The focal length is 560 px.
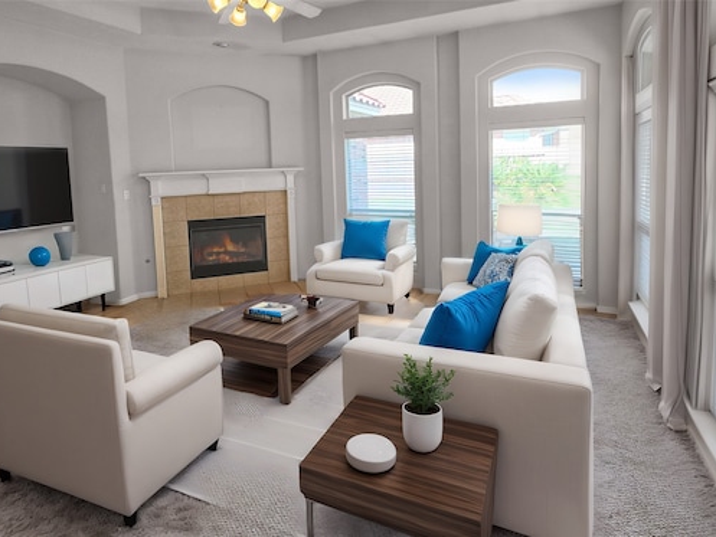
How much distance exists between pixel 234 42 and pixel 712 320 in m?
5.26

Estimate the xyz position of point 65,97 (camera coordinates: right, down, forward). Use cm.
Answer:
(-319, -187, 597)

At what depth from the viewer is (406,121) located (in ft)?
21.1

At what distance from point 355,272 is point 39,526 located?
360 cm

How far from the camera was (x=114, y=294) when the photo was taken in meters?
6.26

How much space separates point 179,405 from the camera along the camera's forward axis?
257 cm

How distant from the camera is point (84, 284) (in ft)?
18.4

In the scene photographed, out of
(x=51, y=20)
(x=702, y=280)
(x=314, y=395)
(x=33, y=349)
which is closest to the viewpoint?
(x=33, y=349)

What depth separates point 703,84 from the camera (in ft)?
9.62

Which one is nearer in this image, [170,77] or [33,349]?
[33,349]

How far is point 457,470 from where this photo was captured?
1.95 m

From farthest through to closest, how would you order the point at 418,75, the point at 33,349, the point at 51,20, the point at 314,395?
the point at 418,75 > the point at 51,20 > the point at 314,395 > the point at 33,349

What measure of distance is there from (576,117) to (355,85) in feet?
8.29

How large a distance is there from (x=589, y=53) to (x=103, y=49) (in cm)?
490

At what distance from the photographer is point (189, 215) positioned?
668 cm

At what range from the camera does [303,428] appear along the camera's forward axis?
10.5 ft

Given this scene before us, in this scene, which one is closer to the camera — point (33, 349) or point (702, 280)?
point (33, 349)

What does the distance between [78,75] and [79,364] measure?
14.4ft

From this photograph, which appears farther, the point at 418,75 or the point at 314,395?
the point at 418,75

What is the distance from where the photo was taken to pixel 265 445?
9.89 feet

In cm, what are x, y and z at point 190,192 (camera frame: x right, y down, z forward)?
(-201, -92, 663)

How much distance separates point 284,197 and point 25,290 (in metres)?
3.22

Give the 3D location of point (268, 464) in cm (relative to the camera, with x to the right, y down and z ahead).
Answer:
(-45, 99, 282)
